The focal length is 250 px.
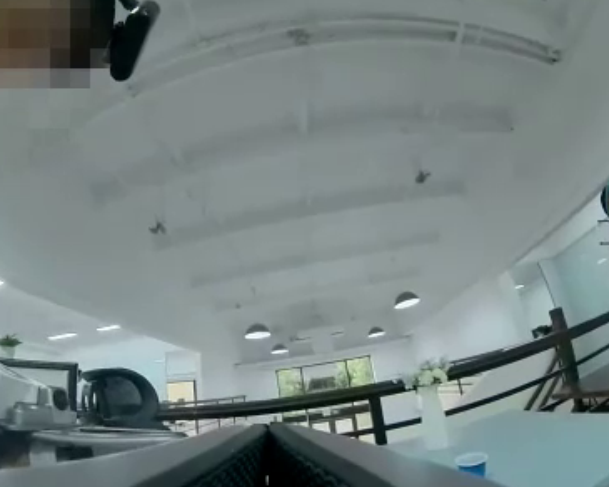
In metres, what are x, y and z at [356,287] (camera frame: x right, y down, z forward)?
(1.328, 1.092, 6.356)

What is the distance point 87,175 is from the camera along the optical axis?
7.997ft

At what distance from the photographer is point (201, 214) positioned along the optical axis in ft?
12.018

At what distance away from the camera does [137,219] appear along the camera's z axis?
331.8cm

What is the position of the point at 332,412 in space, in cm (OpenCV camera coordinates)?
(103.4, 526.2, 682.1)

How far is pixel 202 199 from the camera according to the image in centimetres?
343.1

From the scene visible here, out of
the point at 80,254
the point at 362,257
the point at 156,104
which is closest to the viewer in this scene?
the point at 156,104

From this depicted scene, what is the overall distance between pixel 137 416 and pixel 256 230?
3842 millimetres

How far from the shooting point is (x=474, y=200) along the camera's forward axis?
161.94 inches

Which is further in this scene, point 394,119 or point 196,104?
point 394,119

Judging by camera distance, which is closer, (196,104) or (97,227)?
(196,104)

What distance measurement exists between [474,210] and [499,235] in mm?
680

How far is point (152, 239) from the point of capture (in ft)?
12.337

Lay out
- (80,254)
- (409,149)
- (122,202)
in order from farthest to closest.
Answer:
(409,149), (122,202), (80,254)

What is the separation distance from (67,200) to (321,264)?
14.799 feet

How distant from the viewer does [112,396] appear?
50.9cm

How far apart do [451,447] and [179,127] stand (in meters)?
3.221

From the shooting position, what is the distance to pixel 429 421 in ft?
2.409

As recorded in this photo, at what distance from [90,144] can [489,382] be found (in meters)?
5.100

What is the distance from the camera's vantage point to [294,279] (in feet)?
18.596

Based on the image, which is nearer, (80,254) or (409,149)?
(80,254)

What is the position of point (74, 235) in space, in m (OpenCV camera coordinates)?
(-2.838, -0.246, 2.460)

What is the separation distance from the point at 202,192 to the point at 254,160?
0.859 m
